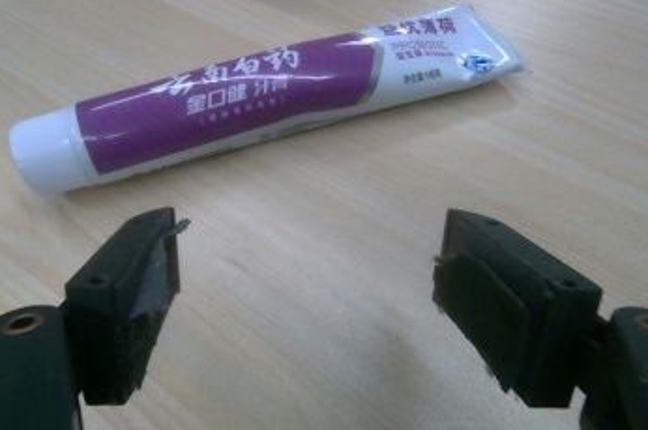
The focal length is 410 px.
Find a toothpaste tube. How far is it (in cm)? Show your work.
Location: (259, 98)
Edge pixels: (15, 161), (498, 34)
Size in the image = √((498 − 15)² + (161 − 34)²) = 499 px
Physical size ≈ 19.0 cm
Distance = focal length × physical size / size in the image = 410 × 19.0 / 499 = 15.6 cm
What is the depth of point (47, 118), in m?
0.137
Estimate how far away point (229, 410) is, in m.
0.118
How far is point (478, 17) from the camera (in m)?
0.172
